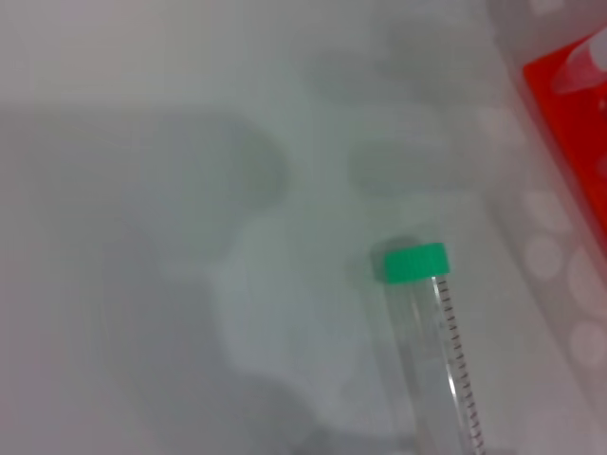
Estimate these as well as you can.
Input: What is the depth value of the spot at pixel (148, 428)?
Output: 17.7 cm.
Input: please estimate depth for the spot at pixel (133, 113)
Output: 19.1 cm.
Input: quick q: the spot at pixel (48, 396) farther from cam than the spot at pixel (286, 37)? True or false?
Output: False.
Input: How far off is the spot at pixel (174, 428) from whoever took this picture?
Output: 17.9 cm.
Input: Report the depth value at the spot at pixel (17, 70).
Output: 18.4 cm.
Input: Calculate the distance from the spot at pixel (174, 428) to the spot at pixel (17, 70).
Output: 12.3 cm.
